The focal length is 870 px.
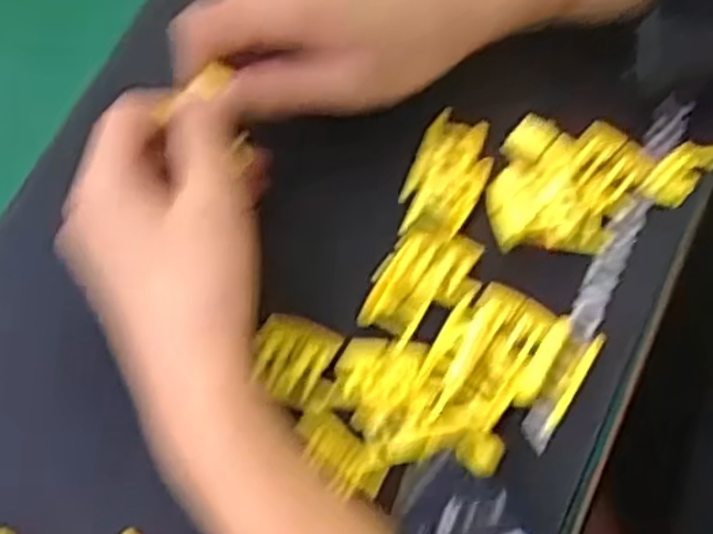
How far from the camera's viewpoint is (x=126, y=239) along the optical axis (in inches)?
13.87

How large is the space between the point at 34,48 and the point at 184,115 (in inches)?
42.64

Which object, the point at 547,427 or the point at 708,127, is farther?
the point at 708,127

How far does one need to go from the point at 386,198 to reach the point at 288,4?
0.23 meters

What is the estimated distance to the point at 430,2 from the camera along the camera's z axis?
391 millimetres

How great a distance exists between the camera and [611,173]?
42.0 cm

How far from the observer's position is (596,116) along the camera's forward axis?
43.3 centimetres

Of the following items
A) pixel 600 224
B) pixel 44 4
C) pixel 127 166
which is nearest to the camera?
pixel 127 166

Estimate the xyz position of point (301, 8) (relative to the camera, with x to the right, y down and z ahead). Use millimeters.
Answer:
(-24, -115, 391)

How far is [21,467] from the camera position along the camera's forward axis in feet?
1.30

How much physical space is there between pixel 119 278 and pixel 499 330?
0.17 metres

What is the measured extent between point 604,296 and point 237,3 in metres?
0.21

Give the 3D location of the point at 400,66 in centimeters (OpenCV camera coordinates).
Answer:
(2.0, -9.2, 39.9)

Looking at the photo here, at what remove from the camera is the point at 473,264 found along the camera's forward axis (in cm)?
40.6

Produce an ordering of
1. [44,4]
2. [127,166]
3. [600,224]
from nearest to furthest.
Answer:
[127,166] < [600,224] < [44,4]

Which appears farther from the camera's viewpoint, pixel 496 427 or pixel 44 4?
pixel 44 4

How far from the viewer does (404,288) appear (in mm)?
401

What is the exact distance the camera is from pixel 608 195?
1.366 feet

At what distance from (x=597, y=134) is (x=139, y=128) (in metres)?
0.21

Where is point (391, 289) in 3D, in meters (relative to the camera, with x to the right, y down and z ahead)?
(0.016, 0.010, 0.400)

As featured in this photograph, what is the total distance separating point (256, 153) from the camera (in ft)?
1.32

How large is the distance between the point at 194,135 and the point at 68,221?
0.06 m

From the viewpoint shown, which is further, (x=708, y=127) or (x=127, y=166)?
(x=708, y=127)
